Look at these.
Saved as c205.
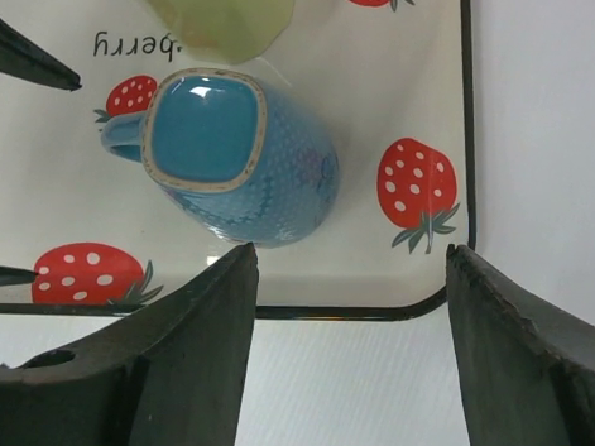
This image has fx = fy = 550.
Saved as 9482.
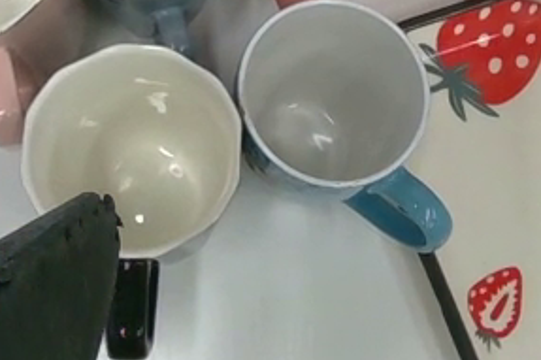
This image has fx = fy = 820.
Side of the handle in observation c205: left.
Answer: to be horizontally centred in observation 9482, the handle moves left.
